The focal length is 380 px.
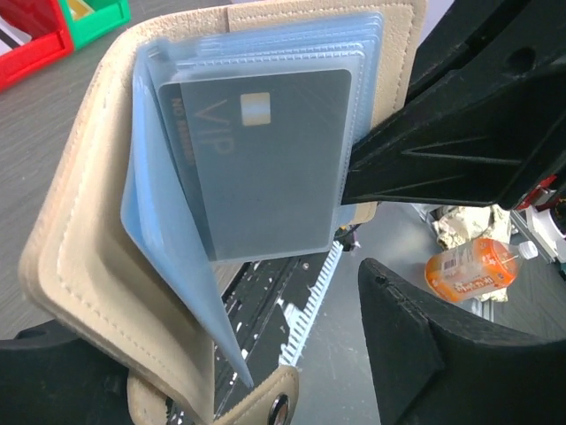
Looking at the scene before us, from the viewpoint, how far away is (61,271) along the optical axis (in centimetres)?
5.6

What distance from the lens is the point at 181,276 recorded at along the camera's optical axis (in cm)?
8.7

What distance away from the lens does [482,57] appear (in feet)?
0.40

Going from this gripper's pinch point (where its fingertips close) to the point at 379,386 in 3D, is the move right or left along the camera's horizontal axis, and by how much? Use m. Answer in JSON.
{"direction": "right", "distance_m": 0.032}

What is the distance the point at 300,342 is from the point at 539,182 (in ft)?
1.42

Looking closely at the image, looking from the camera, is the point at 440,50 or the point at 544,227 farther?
the point at 544,227

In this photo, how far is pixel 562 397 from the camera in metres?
0.05

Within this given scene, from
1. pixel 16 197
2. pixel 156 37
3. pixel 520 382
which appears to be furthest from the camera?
pixel 16 197

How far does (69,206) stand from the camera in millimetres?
60

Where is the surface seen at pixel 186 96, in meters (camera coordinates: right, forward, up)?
(-0.026, 0.102, 0.031)

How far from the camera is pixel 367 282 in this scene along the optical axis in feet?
0.43

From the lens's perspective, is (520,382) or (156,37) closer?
(520,382)

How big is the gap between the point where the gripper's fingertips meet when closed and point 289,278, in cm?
42.4

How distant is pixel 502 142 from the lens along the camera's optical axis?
14.7 cm

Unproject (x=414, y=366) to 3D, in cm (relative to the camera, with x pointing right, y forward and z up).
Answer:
(2.9, 8.5, -3.4)

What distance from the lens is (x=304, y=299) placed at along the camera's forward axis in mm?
565

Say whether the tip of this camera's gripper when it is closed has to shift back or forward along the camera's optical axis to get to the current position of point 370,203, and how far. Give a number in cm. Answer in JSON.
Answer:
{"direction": "forward", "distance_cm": 2.4}

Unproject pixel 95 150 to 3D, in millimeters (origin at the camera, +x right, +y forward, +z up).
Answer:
(-35, 71, 11)

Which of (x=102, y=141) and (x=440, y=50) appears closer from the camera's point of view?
(x=102, y=141)

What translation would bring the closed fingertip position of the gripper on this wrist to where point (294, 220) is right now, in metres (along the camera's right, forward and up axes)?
(0.008, 0.001, 0.016)

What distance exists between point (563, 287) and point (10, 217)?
16.418ft

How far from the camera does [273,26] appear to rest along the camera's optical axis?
105 mm

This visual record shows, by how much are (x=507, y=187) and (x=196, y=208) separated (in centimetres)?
12.2

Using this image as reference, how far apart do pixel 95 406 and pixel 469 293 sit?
2.651 feet

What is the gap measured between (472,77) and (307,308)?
0.48 metres

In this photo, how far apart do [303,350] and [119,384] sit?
0.48 meters

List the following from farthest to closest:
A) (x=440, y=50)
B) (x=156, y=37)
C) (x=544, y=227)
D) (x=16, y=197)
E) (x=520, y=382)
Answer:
(x=544, y=227), (x=16, y=197), (x=440, y=50), (x=156, y=37), (x=520, y=382)
